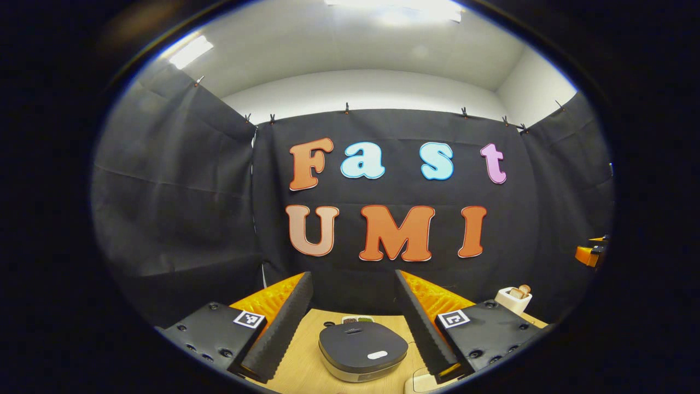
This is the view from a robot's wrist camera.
For this image, determine the depth of the spot at pixel (368, 199).
=> 33.3 inches
distance from camera to the spot at pixel (244, 279)?
=> 29.8 inches
What's the distance from my viewpoint to the spot at pixel (321, 68)?
=> 43.3 inches
Between the spot at pixel (430, 256) and the spot at pixel (315, 215), what's closest to the camera?
=> the spot at pixel (430, 256)
